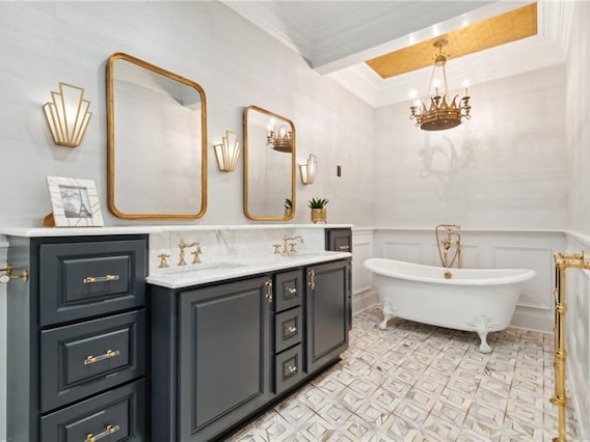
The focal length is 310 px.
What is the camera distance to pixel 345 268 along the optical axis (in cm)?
267

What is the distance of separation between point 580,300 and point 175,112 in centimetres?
277

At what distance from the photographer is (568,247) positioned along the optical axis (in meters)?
2.88

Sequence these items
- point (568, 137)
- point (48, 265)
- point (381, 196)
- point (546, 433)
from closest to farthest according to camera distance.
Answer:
point (48, 265) < point (546, 433) < point (568, 137) < point (381, 196)

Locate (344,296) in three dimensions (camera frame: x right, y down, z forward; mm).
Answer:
(422, 640, 2647)

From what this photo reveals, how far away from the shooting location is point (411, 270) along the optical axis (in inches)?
154

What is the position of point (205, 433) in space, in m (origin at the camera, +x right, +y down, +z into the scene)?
(-0.45, 1.07, 1.59)

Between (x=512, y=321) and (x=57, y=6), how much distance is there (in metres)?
4.66

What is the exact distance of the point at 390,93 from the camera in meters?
4.33

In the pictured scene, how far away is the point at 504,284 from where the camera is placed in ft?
9.08

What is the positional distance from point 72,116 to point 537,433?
3.04 metres

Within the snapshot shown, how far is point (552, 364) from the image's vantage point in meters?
2.56

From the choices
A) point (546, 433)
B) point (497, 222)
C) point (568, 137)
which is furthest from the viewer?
point (497, 222)

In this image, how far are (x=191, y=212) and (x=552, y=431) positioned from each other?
254 centimetres

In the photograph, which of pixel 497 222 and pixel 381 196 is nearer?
pixel 497 222

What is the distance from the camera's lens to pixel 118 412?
1.49m

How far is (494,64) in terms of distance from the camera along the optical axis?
354 centimetres

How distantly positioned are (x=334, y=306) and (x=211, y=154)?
153 cm

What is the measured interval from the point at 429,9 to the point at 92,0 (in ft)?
7.81

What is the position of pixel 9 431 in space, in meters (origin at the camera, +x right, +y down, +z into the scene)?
(-1.28, 0.95, 1.46)

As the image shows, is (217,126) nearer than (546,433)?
No

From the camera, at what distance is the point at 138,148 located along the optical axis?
1903 mm

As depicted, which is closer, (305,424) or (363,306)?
(305,424)
